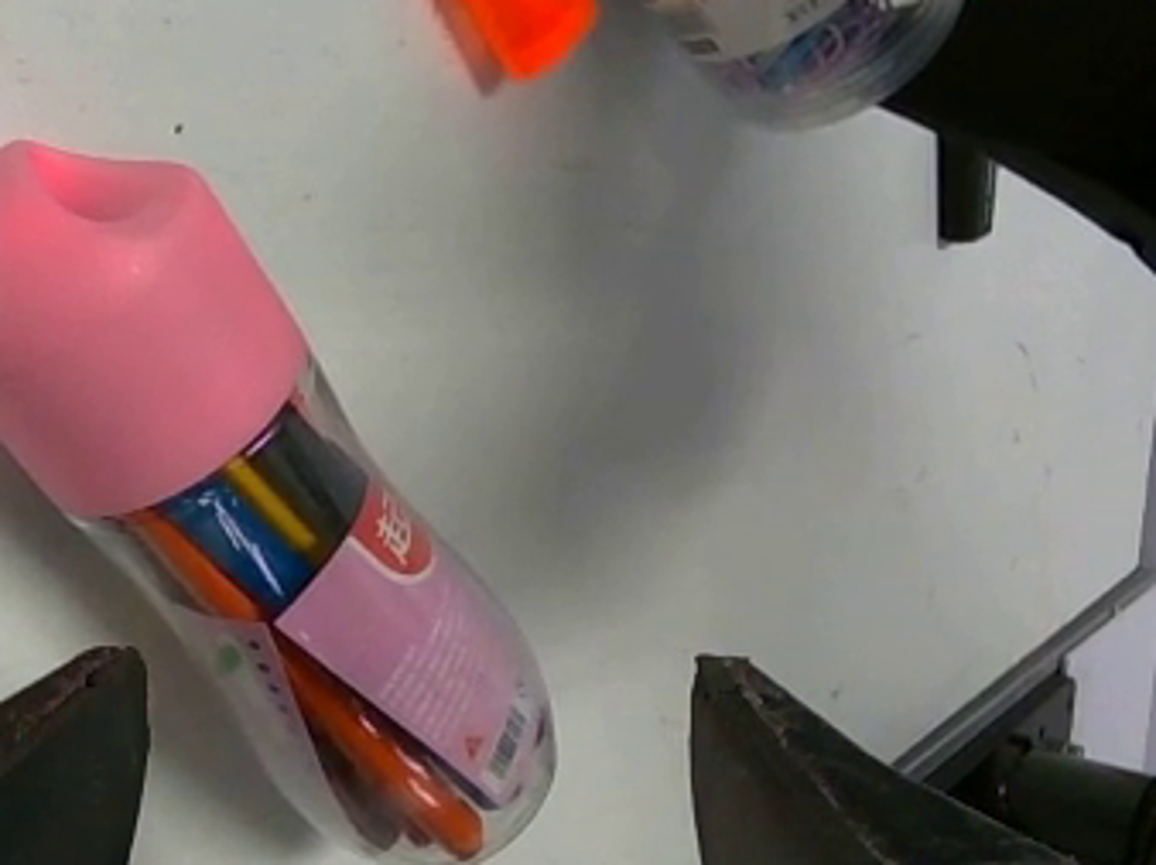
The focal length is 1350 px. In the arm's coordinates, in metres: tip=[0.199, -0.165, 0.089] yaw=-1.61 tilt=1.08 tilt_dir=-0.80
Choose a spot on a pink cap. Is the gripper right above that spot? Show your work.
Pink cap: at (111, 326)
Going straight down, the gripper lands at: (3, 587)
Error right in the image ≈ -0.008 m (measured in the arm's xy plane; from this camera angle, the point appears right of the landing spot)
Error up in the image ≈ 0.040 m
Image right, in the arm's axes = (cos(yaw), sin(yaw)) = (cos(-1.61), sin(-1.61)) = (-0.039, -0.999)
Image up, in the arm's axes = (-sin(yaw), cos(yaw)) = (0.999, -0.039)
Move = error right × image right + error up × image up = -0.008 × (-0.039, -0.999) + 0.040 × (0.999, -0.039) = (0.040, 0.006) m
New position = tip + move = (0.199, -0.165) + (0.040, 0.006) = (0.239, -0.159) m
Distance to move = √(0.040² + 0.006²) = 0.040 m
Lined up (within 0.02 m)? 0.040 ≥ 0.02, so no
